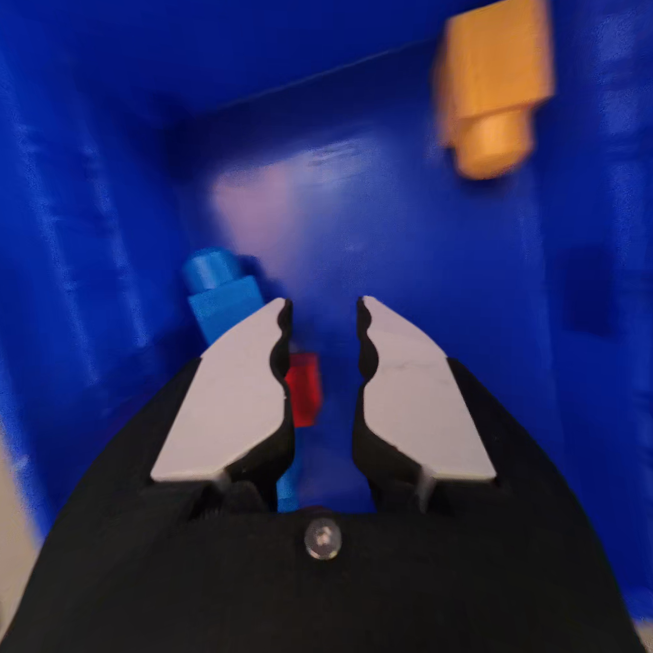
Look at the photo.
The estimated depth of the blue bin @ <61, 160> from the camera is 4.4 inches.
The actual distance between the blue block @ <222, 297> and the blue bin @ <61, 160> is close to 2.9 inches.
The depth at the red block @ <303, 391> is 5.8 inches.
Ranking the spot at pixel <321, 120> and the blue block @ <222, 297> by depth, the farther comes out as the spot at pixel <321, 120>.
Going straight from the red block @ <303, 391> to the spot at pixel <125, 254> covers 4.0 inches.
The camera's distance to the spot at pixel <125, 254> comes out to 5.2 inches.
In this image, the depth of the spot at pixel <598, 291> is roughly 4.9 inches.
